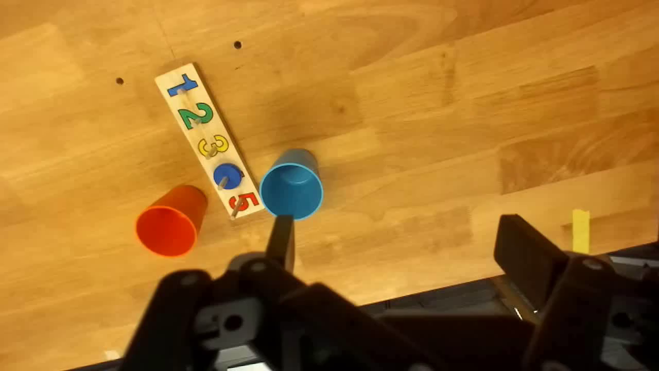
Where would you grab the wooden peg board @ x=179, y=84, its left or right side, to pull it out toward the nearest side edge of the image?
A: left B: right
A
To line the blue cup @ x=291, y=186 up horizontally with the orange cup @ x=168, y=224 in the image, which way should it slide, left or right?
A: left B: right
A
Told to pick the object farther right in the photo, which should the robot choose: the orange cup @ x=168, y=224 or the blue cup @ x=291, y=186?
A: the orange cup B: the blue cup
B
